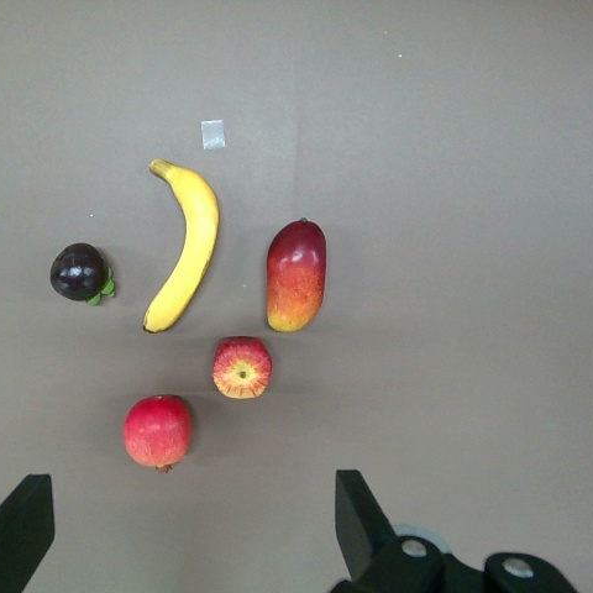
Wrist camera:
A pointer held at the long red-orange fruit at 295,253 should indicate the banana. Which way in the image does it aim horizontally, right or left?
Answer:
left
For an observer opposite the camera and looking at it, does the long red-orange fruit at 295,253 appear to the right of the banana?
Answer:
no
